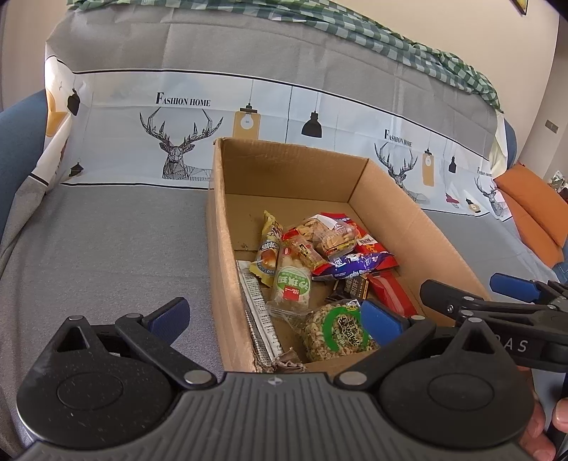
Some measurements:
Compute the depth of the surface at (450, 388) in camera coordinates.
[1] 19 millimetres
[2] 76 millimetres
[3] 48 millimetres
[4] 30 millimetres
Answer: [3] 48 millimetres
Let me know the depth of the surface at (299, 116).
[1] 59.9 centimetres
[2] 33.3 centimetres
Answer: [1] 59.9 centimetres
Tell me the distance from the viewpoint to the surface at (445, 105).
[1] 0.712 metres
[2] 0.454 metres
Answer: [1] 0.712 metres
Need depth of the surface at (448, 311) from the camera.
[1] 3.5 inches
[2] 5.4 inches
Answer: [2] 5.4 inches
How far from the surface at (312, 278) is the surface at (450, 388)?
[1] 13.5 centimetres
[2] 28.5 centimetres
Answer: [2] 28.5 centimetres
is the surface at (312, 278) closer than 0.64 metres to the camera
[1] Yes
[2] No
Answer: [1] Yes
